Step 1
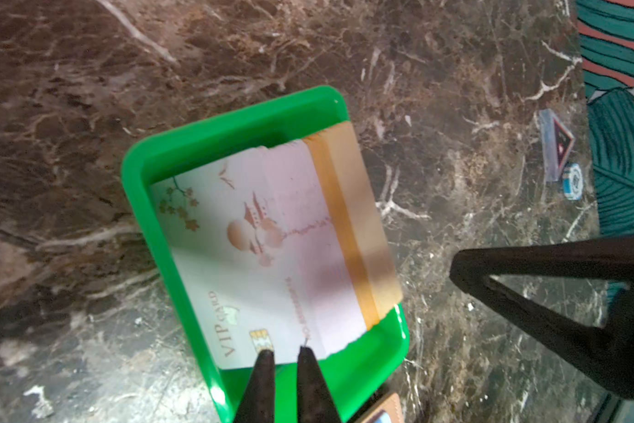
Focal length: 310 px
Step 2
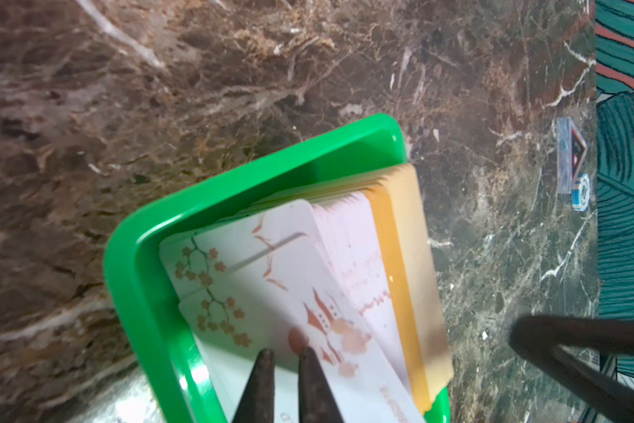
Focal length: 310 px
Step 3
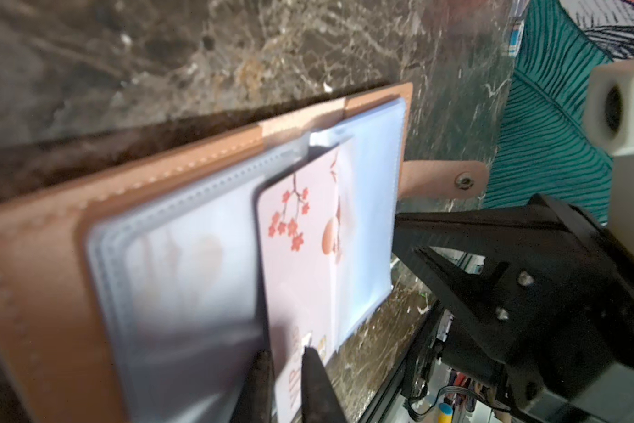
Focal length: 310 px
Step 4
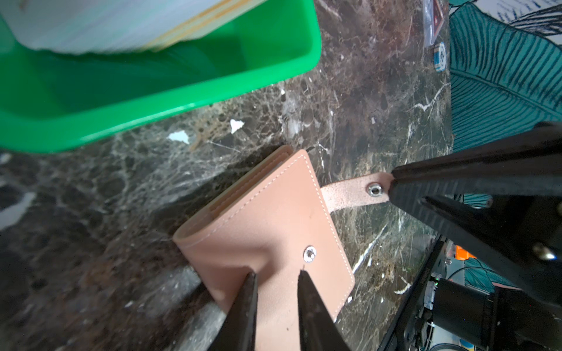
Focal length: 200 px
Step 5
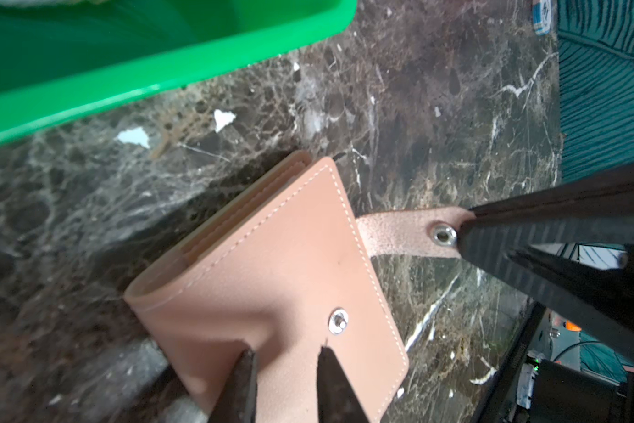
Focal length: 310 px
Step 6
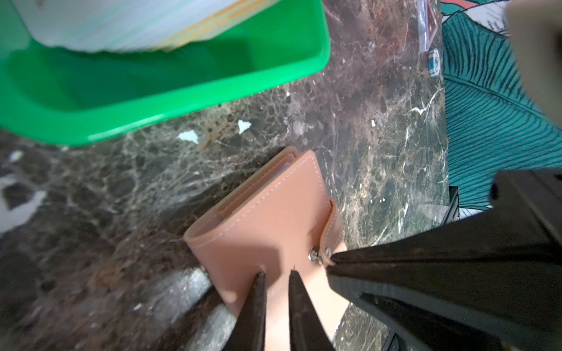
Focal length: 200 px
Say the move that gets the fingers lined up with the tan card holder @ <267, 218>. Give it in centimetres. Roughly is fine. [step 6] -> 0 cm to the left, 3 cm up
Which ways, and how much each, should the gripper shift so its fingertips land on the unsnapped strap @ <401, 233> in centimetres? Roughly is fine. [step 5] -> 5 cm to the right, 1 cm up, 5 cm forward
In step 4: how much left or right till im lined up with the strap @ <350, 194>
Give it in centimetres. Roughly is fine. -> 5 cm to the right
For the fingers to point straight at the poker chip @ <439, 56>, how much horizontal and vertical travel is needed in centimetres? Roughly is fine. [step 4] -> 25 cm to the right, 10 cm up
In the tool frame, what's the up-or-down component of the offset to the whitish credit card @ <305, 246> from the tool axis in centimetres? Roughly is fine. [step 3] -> 3 cm up
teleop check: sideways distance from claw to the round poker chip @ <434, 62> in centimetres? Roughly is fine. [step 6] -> 26 cm to the right
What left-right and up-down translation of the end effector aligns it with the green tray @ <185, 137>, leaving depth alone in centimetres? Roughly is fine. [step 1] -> 3 cm to the left, 6 cm up
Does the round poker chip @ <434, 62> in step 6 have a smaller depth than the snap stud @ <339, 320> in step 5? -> no
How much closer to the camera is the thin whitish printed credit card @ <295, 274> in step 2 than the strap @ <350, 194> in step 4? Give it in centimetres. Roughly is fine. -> 5 cm
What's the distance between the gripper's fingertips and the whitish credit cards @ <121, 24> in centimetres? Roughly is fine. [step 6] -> 11 cm
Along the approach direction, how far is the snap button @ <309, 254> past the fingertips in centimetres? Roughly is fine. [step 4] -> 2 cm
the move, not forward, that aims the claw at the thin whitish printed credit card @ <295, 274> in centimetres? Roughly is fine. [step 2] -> 0 cm to the right, 3 cm up
